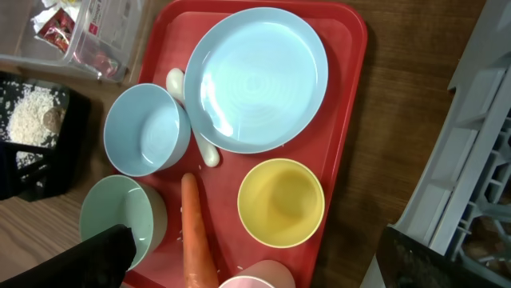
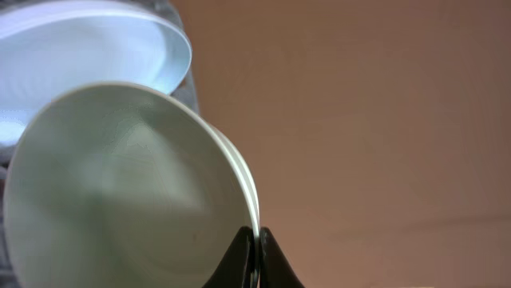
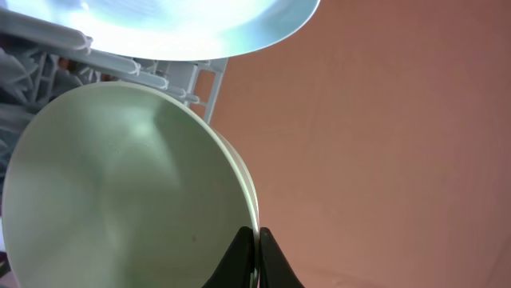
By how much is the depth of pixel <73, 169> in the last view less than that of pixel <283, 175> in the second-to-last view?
15.1in
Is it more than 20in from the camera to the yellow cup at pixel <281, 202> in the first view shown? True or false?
false
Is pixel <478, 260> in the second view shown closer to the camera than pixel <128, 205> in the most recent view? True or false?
false
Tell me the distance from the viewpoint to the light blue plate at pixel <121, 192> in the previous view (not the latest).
around 5.8in
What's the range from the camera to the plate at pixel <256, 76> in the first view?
around 13.1in
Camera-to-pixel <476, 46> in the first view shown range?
around 9.6in
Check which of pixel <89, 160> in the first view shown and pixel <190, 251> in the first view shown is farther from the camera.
pixel <89, 160> in the first view shown
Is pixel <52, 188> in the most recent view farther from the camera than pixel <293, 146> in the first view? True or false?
false
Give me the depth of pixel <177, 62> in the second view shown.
around 10.3in
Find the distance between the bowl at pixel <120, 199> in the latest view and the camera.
around 5.8in
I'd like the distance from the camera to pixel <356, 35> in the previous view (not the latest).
around 17.4in
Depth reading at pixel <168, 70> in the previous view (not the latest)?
around 10.7in
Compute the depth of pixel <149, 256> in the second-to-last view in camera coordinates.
around 5.8in
